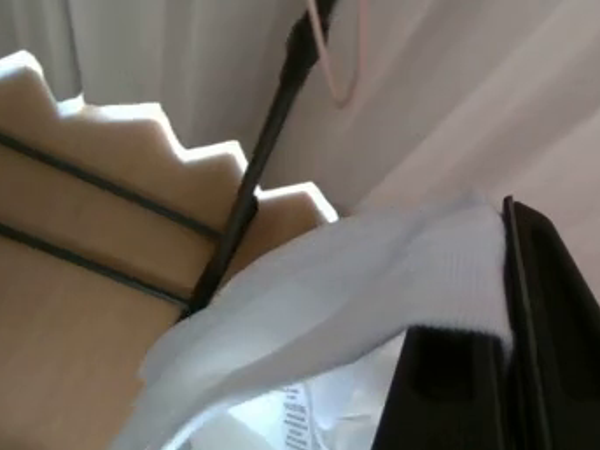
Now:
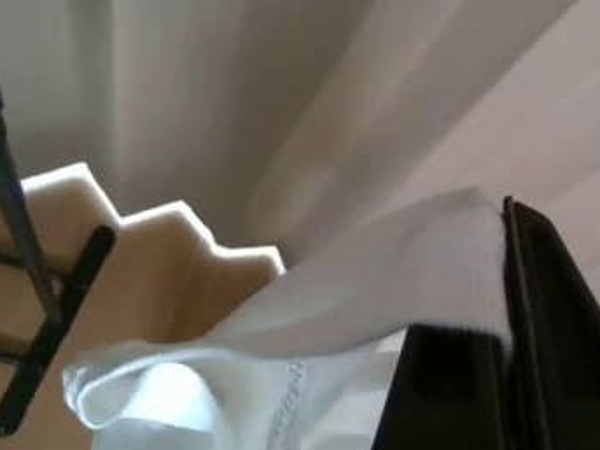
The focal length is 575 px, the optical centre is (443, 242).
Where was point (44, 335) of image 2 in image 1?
[204, 281]
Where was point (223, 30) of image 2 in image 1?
[412, 17]
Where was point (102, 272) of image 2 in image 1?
[247, 233]
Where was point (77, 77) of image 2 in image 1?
[267, 58]
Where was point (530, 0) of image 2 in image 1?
out of view
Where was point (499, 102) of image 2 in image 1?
out of view
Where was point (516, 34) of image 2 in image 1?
out of view
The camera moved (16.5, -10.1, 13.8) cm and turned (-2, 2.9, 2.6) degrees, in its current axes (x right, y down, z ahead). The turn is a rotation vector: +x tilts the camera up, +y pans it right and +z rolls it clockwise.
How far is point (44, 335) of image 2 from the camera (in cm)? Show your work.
In image 1: (204, 281)
Lens distortion: small
Without the rotation = (204, 281) rotated by (2, -2.9, -2.6) degrees = (171, 273)
Parallax in x = 171 - 44 = 127 px
Pixels from centre = 171 - 443 = -272 px
Depth = (focal length × move right - pixels from centre × move ahead) / parallax = (575 × 16.5 - (-272) × 13.8) / 127 = (9487.5 - (-3753.6)) / 127 = 13241.1 / 127 = 104.3 cm
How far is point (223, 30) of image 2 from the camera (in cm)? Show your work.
In image 1: (412, 17)
Lens distortion: small
Without the rotation = (412, 17) rotated by (2, -2.9, -2.6) degrees = (371, -5)
Parallax in x = 371 - 223 = 148 px
Pixels from centre = 371 - 443 = -72 px
Depth = (focal length × move right - pixels from centre × move ahead) / parallax = (575 × 16.5 - (-72) × 13.8) / 148 = (9487.5 - (-993.6)) / 148 = 10481.1 / 148 = 70.8 cm
